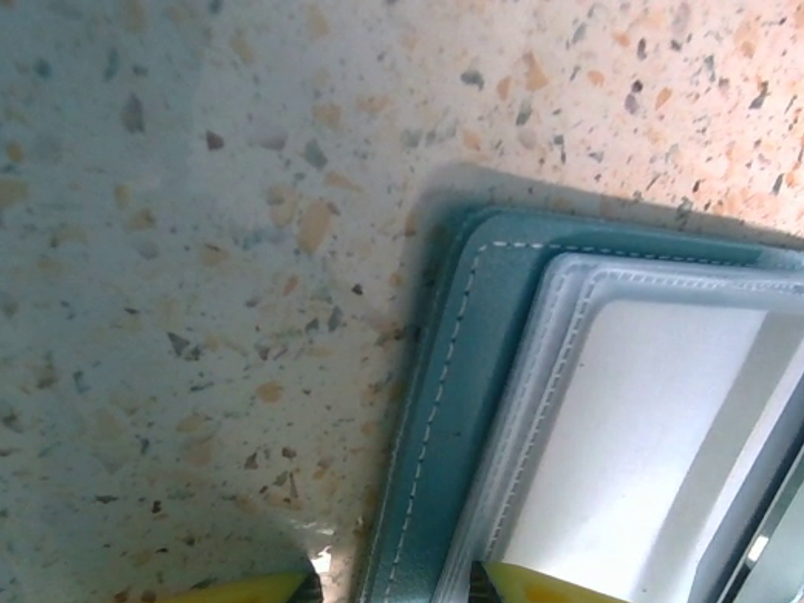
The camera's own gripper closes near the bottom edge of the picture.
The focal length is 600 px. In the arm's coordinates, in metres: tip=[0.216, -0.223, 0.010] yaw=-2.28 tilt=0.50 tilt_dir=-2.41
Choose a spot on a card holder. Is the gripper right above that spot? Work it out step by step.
Card holder: at (427, 511)
Spot straight below the gripper: (388, 591)
Gap right in the image ≈ 0.005 m
Gap up in the image ≈ 0.016 m
Image right, in the arm's axes = (cos(yaw), sin(yaw)) = (cos(-2.28), sin(-2.28)) = (-0.651, -0.759)
Image up, in the arm's axes = (-sin(yaw), cos(yaw)) = (0.759, -0.651)
Move = gap right × image right + gap up × image up = 0.005 × (-0.651, -0.759) + 0.016 × (0.759, -0.651) = (0.009, -0.014) m
New position = tip + move = (0.216, -0.223) + (0.009, -0.014) = (0.225, -0.237) m
Length of the move = √(0.009² + (-0.014)²) = 0.017 m
Lined up (within 0.02 m)? 0.017 < 0.02, so yes
